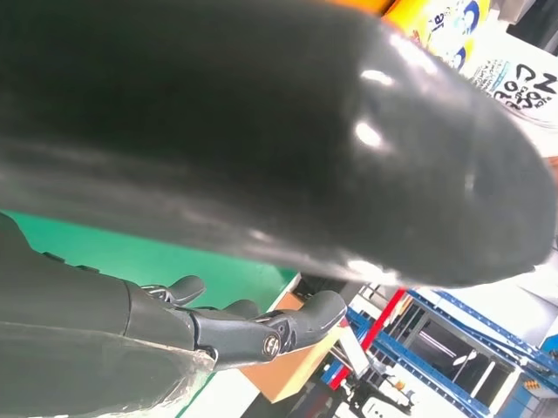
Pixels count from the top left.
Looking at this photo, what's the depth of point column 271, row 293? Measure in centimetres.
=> 77.7 cm
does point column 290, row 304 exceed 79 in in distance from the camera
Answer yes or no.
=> no
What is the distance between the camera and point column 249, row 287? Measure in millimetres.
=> 668 mm
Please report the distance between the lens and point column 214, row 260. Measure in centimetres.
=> 51.7 cm
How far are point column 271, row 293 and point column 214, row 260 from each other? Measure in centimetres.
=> 29.0 cm
